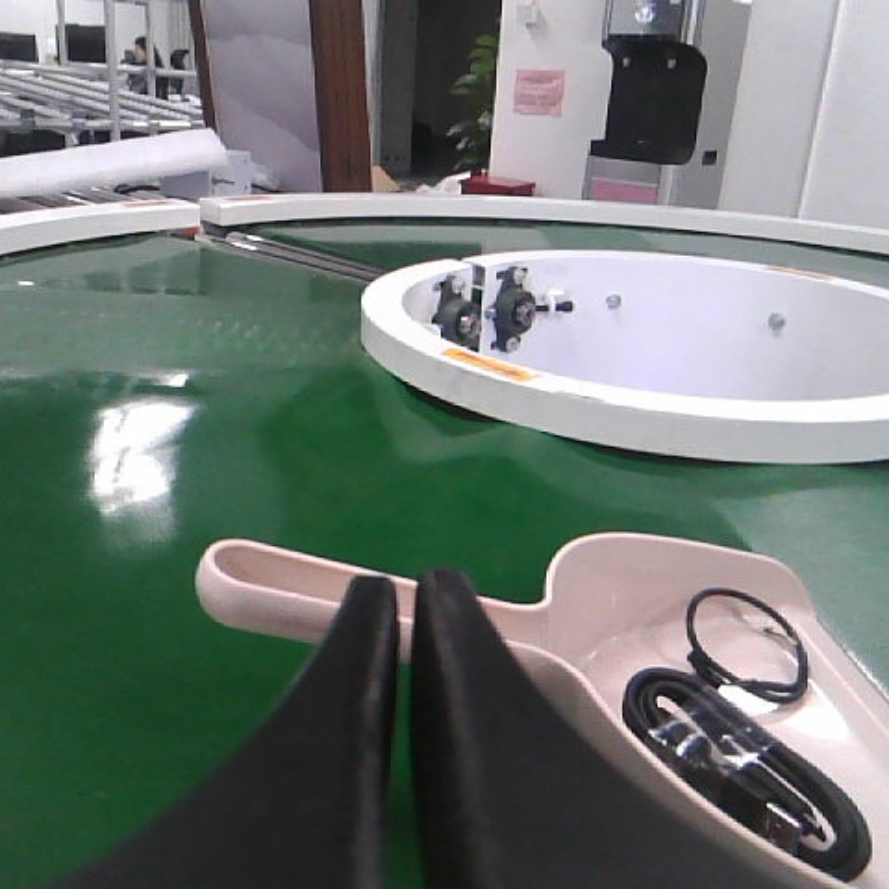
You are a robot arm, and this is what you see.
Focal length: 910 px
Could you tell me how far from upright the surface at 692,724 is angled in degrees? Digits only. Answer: 68
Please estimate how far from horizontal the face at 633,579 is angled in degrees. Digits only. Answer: 74
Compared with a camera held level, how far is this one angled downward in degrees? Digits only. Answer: 23
